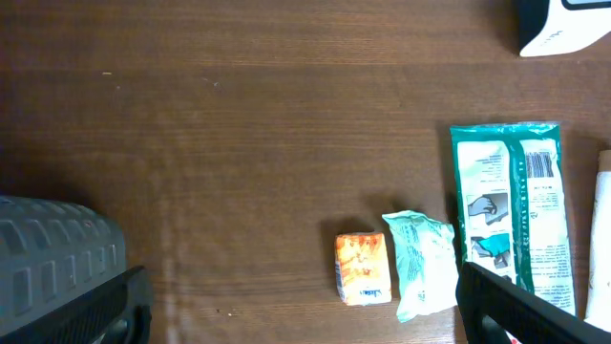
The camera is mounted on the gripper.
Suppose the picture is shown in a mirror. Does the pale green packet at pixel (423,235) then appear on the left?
yes
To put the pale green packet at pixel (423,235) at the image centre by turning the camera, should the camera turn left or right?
right
